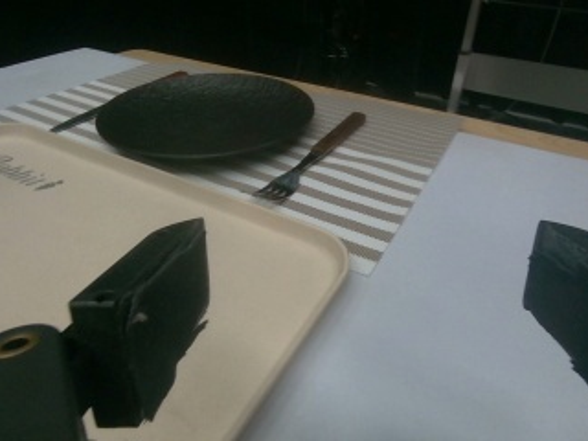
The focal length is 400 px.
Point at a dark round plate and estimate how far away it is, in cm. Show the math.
Location: (206, 114)
Edge pixels: (98, 116), (311, 116)
Span in pixels = 311 - 98 = 213 px
True span ~ 20.0 cm
Distance from the camera = focal length * true span / span in pixels = 400 * 20.0 / 213 = 37.6 cm
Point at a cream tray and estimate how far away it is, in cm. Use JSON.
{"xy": [48, 228], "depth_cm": 27.1}
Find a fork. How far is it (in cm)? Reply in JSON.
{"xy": [307, 160], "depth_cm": 35.5}
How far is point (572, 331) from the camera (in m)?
0.082
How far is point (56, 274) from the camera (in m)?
0.239
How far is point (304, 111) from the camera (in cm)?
40.3
